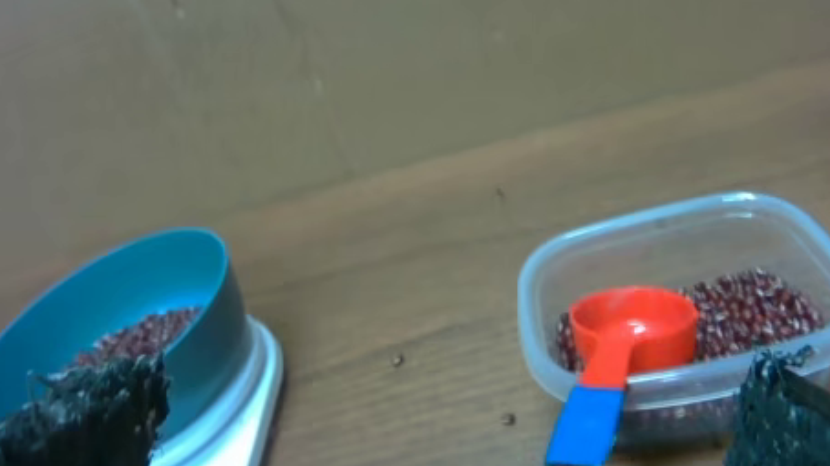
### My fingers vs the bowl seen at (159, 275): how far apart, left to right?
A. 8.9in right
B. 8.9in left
B

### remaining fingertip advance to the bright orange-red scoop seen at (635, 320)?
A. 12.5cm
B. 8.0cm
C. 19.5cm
C

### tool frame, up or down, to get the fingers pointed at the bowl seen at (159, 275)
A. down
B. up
A

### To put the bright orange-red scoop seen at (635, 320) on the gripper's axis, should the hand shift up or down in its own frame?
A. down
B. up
A

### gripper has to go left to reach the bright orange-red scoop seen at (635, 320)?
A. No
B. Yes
A

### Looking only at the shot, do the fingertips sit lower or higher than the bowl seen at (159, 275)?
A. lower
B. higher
A

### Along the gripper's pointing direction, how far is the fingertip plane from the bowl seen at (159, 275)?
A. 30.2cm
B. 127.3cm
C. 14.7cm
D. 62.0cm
A

